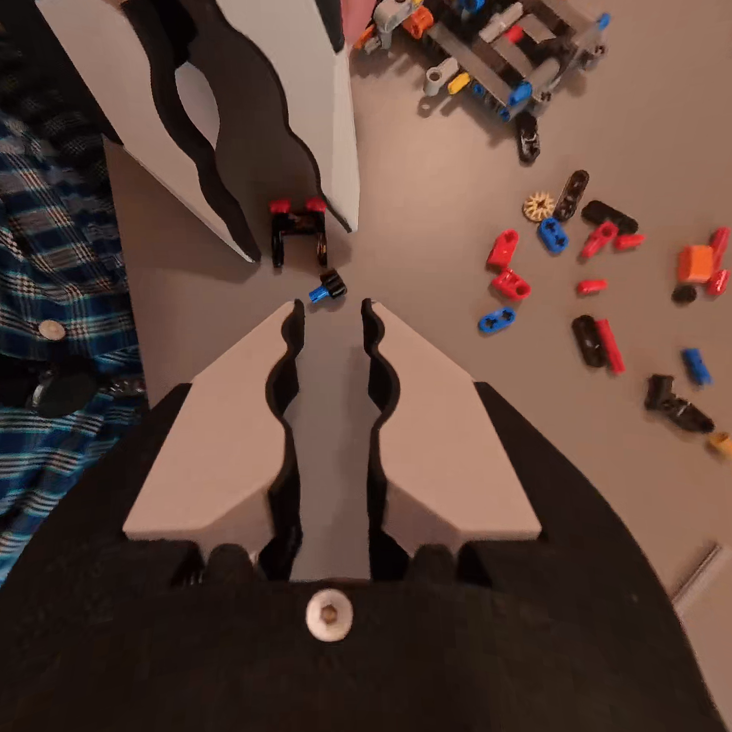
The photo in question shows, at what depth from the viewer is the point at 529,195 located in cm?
18.1

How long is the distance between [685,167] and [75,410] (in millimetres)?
303

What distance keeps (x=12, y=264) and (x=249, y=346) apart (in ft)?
0.471

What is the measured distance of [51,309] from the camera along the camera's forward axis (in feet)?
0.569

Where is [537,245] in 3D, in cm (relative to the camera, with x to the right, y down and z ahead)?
(7.6, -5.5, 18.1)

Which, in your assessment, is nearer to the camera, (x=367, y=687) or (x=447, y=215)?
(x=367, y=687)

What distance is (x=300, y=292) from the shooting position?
17.8cm

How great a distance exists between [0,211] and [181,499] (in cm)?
17.8

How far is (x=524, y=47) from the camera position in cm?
17.8

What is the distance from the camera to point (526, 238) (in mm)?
181

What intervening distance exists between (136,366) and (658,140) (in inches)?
11.05

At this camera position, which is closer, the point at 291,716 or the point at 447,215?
the point at 291,716

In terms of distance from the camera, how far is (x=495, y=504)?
0.232 feet

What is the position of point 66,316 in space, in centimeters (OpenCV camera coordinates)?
(-14.5, -2.4, 17.8)

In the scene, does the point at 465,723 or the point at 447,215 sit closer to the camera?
the point at 465,723

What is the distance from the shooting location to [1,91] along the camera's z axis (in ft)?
0.775

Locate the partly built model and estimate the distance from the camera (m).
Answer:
[485,10], 0.171 m

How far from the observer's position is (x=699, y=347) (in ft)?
0.597
